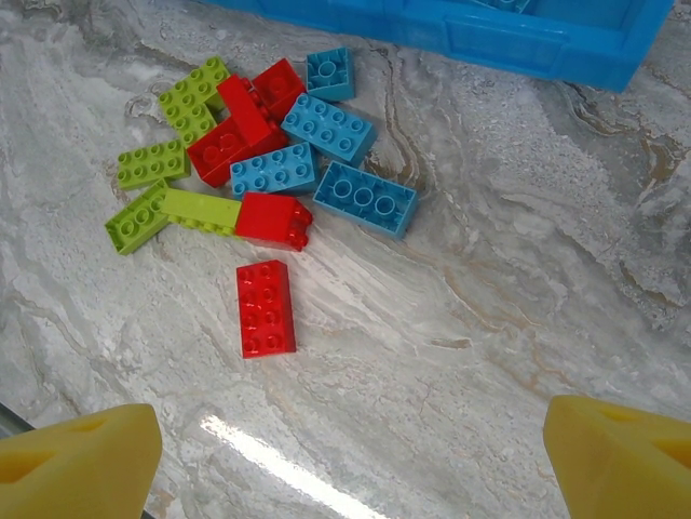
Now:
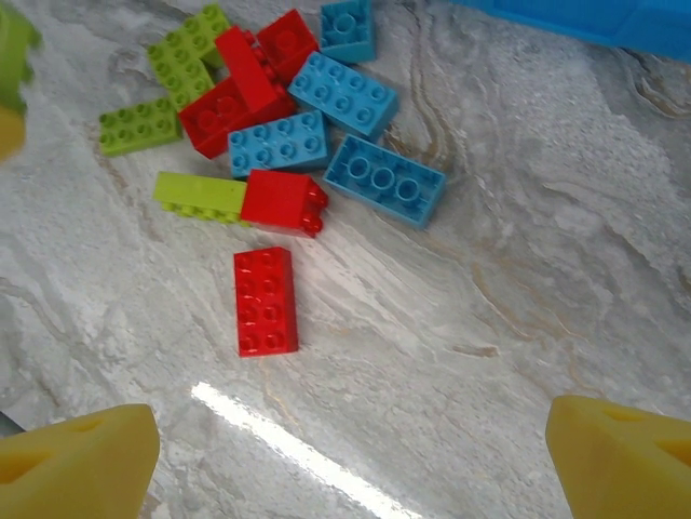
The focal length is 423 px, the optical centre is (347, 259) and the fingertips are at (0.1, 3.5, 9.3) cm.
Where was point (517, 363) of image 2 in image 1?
[488, 352]
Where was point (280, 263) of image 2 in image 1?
[277, 274]
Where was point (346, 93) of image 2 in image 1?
[329, 126]
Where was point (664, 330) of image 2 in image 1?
[612, 316]
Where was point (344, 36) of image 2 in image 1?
[327, 79]
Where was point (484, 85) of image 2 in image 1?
[448, 115]
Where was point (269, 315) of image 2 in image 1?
[269, 320]
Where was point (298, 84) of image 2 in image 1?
[289, 121]
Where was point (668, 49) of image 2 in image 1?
[593, 80]
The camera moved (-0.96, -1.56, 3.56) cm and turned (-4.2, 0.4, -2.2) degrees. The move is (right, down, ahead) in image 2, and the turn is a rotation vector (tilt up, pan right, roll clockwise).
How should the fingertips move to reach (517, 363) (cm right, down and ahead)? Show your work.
Same point in image 1: (488, 352)
Lens distortion: small
Without the rotation = (488, 352) rotated by (4.2, -0.4, 2.2) degrees = (480, 325)
Parallax in y = 325 - 363 = -38 px
Pixels from centre = 325 - 259 = 66 px
Depth = (focal length * move down - pixels from centre * move ahead) / parallax = (423 * (-1.56) - 66 * 3.56) / (-38) = (-659.88 - 234.96) / (-38) = -894.84 / (-38) = 23.5 cm
Right of the camera = (x - centre x) * depth / focal length = (517 - 347) * 23.5 / 423 = 9.4 cm
Down from the camera = (y - centre y) * depth / focal length = (363 - 259) * 23.5 / 423 = 5.8 cm
Offset = (right, down, depth) - fingertips = (9.4, 5.8, 23.5) - (0.1, 3.5, 9.3) = (9.3, 2.3, 14.2) cm
Between the fingers? no
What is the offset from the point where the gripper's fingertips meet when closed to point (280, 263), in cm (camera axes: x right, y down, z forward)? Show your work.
Same point in image 1: (277, 274)
Lens distortion: small
Without the rotation = (277, 274) rotated by (4.2, -0.4, 2.2) degrees = (274, 240)
Parallax in y = 240 - 263 = -23 px
Pixels from centre = 240 - 259 = -19 px
Depth = (focal length * move down - pixels from centre * move ahead) / parallax = (423 * (-1.56) - (-19) * 3.56) / (-23) = (-659.88 - (-67.64)) / (-23) = -592.24 / (-23) = 25.7 cm
Right of the camera = (x - centre x) * depth / focal length = (280 - 347) * 25.7 / 423 = -4.1 cm
Down from the camera = (y - centre y) * depth / focal length = (263 - 259) * 25.7 / 423 = 0.2 cm
Offset = (right, down, depth) - fingertips = (-4.1, 0.2, 25.7) - (0.1, 3.5, 9.3) = (-4.2, -3.3, 16.4) cm
Between the fingers? no
